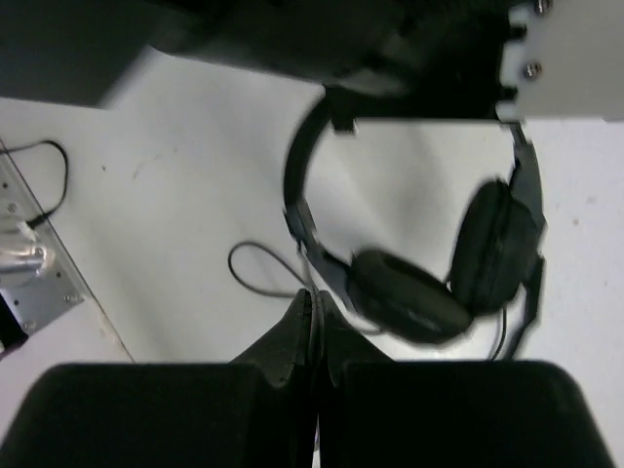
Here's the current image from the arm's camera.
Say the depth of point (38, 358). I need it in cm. 43.3 centimeters.
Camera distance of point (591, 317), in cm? 39.2 centimeters.
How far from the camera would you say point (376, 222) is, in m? 0.408 meters.
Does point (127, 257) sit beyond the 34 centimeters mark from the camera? Yes.
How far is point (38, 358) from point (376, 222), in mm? 412 millimeters.
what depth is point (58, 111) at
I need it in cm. 43.1 centimeters.
